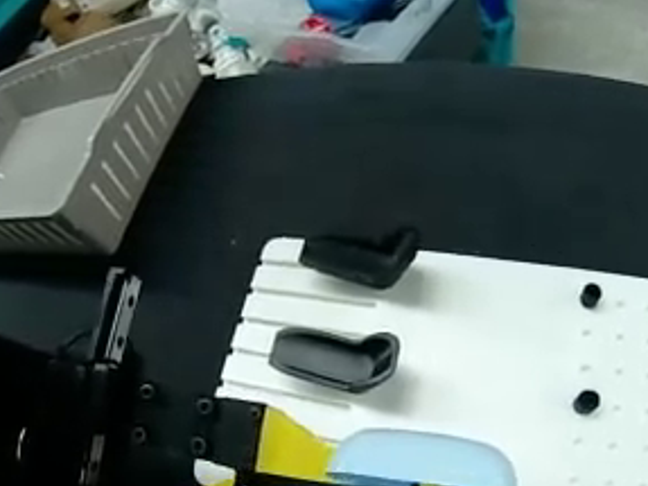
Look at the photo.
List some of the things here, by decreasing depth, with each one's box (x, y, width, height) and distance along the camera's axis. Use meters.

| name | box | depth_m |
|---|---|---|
| cardboard box | [41, 0, 76, 45] | 2.032 |
| black plastic handle | [300, 226, 120, 63] | 0.254 |
| black plastic handle | [269, 328, 131, 65] | 0.230 |

